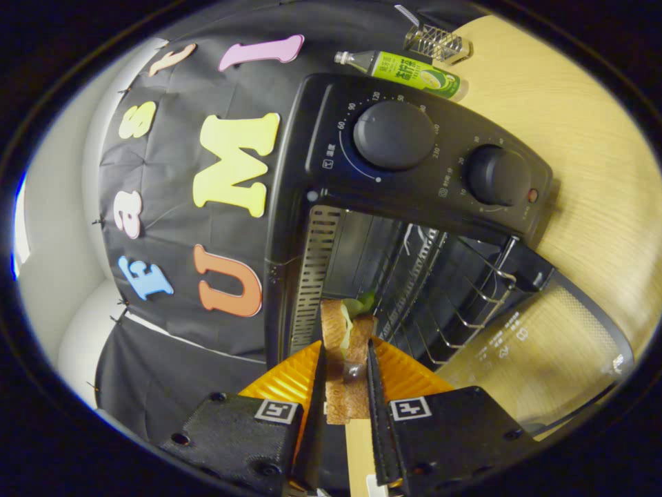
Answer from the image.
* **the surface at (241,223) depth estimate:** 0.683 metres
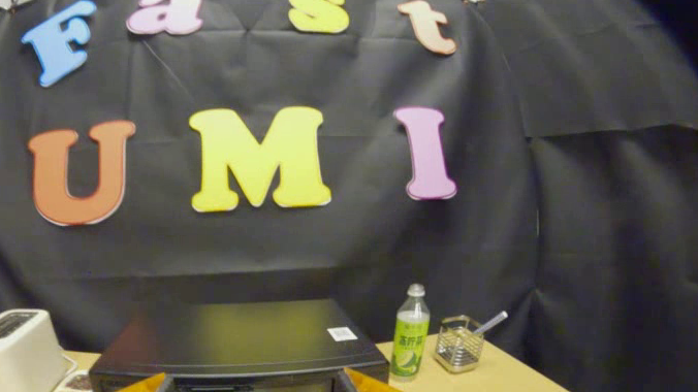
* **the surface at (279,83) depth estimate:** 0.896 metres
